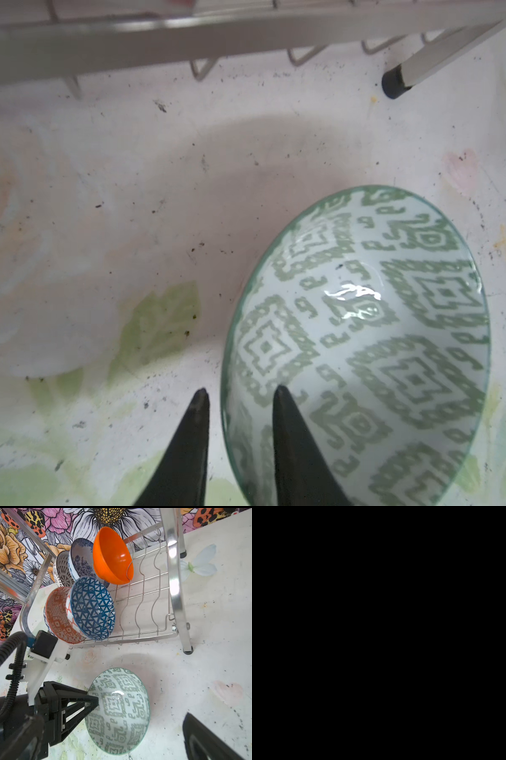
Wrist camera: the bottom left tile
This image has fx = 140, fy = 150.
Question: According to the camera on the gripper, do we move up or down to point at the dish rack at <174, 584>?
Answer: up

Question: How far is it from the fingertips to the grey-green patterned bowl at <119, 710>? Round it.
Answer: approx. 19cm

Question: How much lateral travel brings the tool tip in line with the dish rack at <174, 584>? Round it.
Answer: right by 7cm

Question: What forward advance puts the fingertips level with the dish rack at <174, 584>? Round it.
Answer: approx. 10cm

